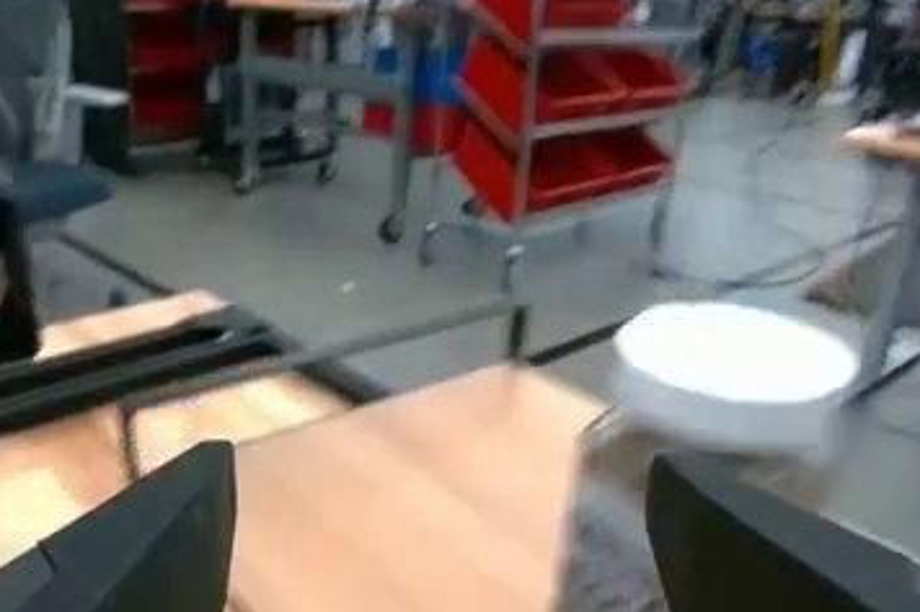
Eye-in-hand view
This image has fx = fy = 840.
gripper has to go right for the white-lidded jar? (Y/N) Y
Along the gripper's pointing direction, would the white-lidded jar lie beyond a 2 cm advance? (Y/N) Y
